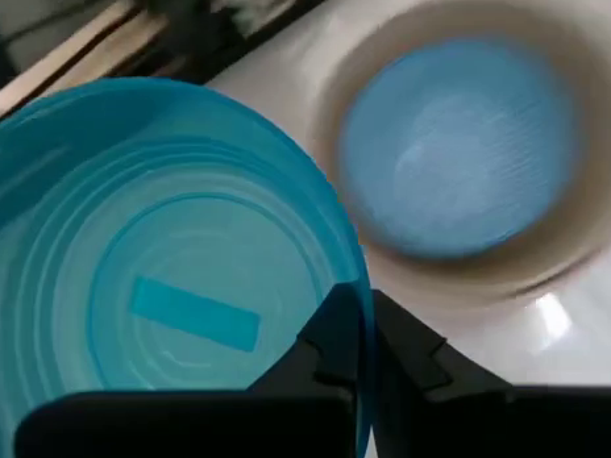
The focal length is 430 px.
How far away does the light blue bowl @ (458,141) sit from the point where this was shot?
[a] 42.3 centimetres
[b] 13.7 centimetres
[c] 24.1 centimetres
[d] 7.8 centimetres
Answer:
[c]
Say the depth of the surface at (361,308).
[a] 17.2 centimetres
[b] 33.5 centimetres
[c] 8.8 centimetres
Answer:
[c]
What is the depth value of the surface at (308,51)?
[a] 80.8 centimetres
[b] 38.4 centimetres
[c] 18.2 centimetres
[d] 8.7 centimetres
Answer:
[b]
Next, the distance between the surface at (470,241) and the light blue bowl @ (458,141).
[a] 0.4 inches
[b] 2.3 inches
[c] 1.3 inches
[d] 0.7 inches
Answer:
[b]
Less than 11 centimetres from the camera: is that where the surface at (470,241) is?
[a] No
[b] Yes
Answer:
[a]
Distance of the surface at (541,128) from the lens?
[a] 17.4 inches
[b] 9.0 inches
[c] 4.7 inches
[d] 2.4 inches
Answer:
[b]
